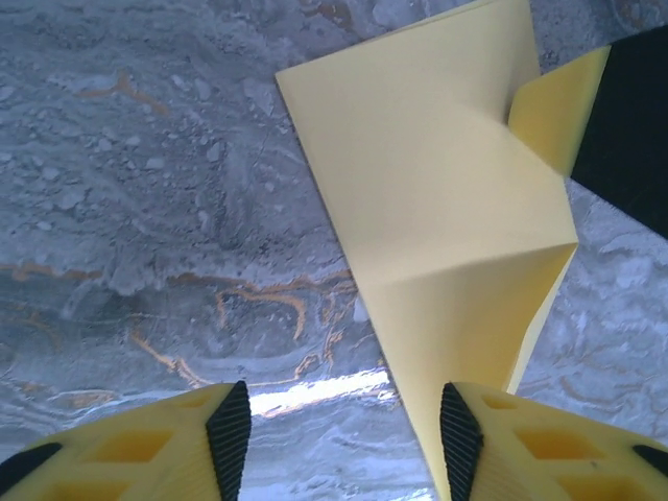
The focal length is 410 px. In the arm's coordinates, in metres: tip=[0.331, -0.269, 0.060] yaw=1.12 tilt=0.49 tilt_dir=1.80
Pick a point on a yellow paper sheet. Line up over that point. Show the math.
Yellow paper sheet: at (453, 221)
Going straight down, the gripper lands at: (292, 340)
Gap right in the picture ≈ 0.060 m
Gap up in the picture ≈ 0.037 m
Picture right, in the arm's axes = (cos(yaw), sin(yaw)) = (cos(1.12), sin(1.12)) = (0.436, 0.900)
Picture up, in the arm's axes = (-sin(yaw), cos(yaw)) = (-0.900, 0.436)
Move = gap right × picture right + gap up × picture up = 0.060 × (0.436, 0.900) + 0.037 × (-0.900, 0.436) = (-0.007, 0.070) m
Target = tip + move = (0.331, -0.269) + (-0.007, 0.070) = (0.324, -0.199) m
Distance to move = √((-0.007)² + 0.070²) = 0.070 m
Lined up before moving (within 0.02 m)? 0.070 ≥ 0.02, so no
